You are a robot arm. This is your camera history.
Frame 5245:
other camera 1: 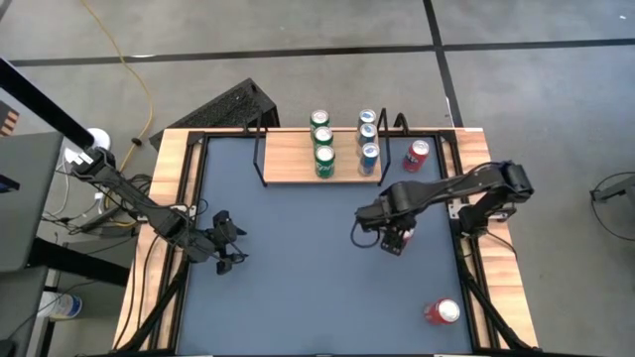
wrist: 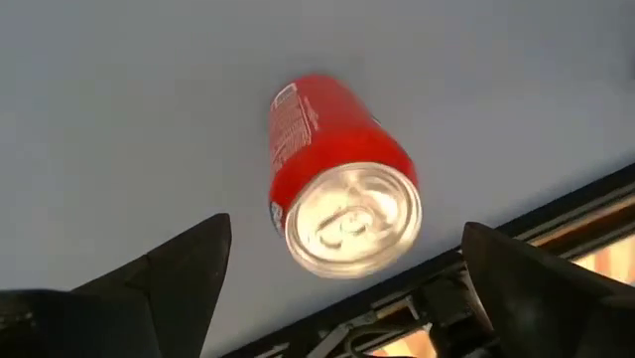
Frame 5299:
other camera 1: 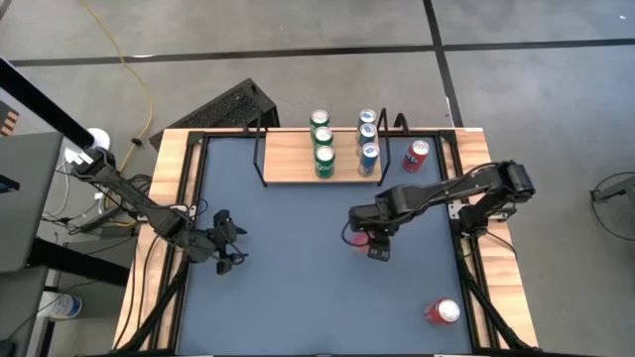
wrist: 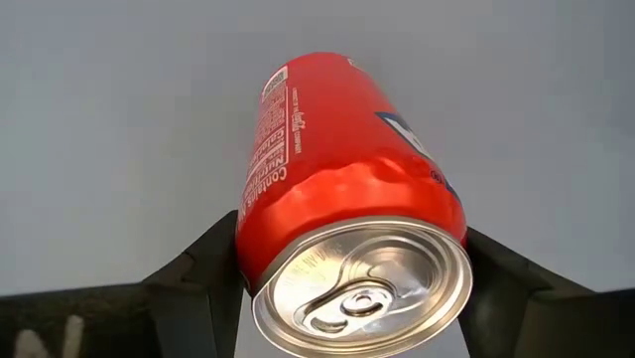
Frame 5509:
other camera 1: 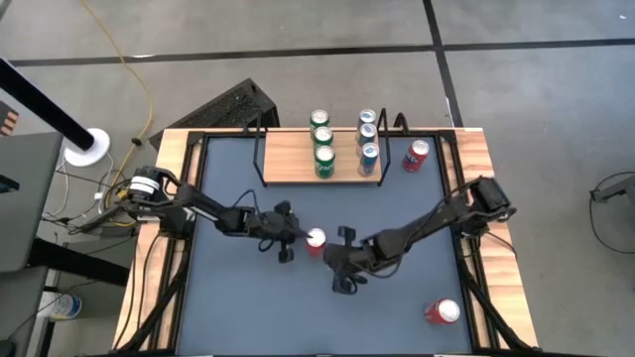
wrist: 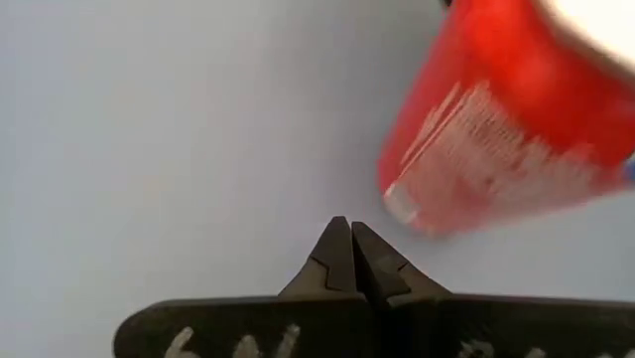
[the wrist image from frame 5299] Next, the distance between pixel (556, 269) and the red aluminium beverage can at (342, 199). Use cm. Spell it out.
Twenty-three centimetres.
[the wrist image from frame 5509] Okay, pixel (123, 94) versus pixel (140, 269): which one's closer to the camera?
Pixel (140, 269).
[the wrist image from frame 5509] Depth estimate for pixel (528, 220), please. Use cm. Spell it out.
Seventeen centimetres.
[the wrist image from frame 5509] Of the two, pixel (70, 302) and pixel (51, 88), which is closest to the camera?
Pixel (70, 302).
